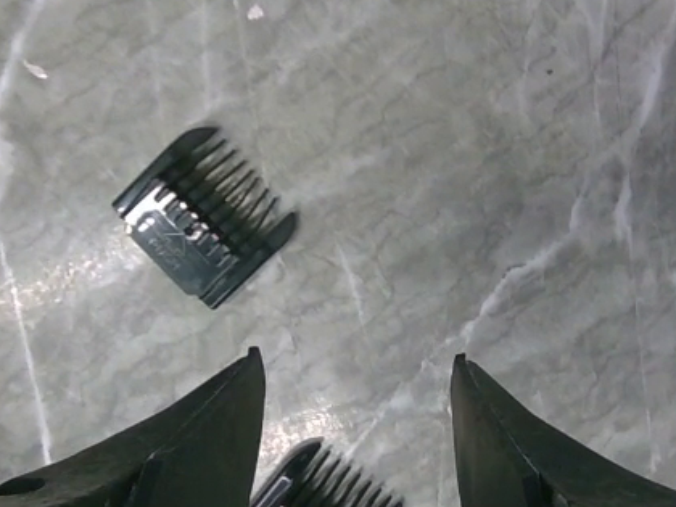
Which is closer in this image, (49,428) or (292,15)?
(292,15)

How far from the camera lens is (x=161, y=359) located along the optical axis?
23.3 centimetres

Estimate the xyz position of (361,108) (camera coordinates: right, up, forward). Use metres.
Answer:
(0.008, 0.048, 0.213)

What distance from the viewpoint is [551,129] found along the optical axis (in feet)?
0.682

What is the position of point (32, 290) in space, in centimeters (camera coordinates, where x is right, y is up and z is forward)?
(-11.0, -1.4, 23.4)

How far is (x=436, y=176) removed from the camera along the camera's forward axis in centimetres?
21.4

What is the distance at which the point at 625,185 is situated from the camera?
0.208 meters

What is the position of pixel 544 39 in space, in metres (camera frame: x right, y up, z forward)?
(0.067, 0.069, 0.204)

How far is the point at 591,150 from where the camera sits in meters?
0.208

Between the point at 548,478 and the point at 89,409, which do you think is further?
the point at 89,409

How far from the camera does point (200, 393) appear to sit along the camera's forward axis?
0.390 ft

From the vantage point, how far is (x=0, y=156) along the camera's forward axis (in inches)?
8.97

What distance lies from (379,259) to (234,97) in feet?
0.239

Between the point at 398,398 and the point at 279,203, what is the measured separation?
0.267 ft

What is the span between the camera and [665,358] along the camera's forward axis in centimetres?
21.5

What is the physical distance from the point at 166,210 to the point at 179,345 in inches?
1.97

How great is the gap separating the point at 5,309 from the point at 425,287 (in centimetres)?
15.3

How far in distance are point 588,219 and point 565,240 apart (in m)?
0.010

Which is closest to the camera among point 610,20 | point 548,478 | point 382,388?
point 548,478

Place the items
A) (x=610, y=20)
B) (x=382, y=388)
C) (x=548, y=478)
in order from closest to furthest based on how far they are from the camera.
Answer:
1. (x=548, y=478)
2. (x=610, y=20)
3. (x=382, y=388)

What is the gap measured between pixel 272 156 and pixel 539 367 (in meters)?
0.119

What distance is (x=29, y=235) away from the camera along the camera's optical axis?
0.231 meters

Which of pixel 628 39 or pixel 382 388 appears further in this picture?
pixel 382 388
